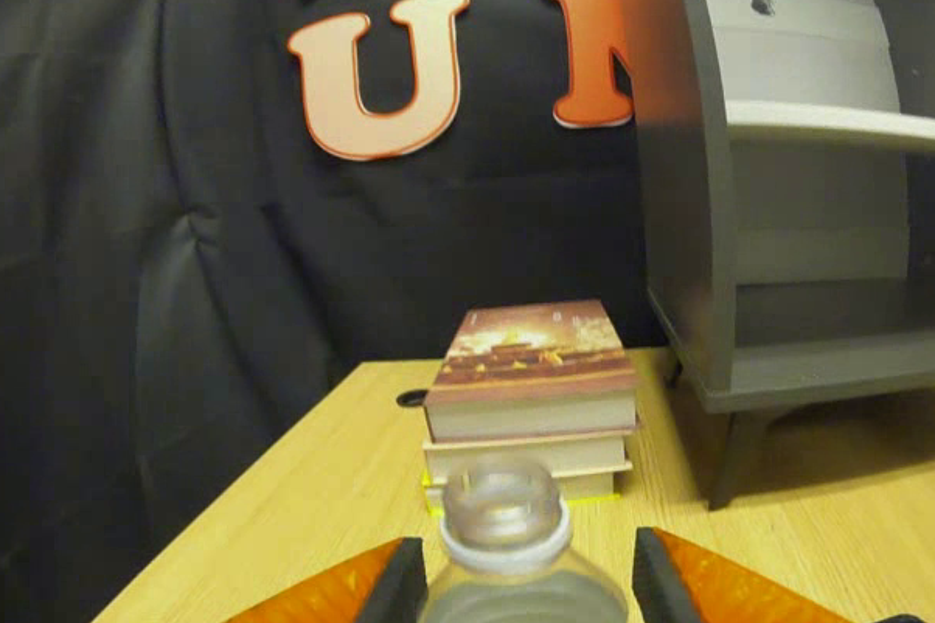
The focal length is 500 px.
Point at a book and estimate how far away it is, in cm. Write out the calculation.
Position in the image: (536, 378)
Edges: (434, 378), (631, 363)
Size in pixels = √((631 - 434)² + (378 - 363)²) = 198 px
Physical size ≈ 17.3 cm
Depth = focal length × physical size / size in pixels = 500 × 17.3 / 198 = 43.7 cm
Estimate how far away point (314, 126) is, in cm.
70.8
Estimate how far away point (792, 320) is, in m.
0.424
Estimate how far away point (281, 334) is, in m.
0.833
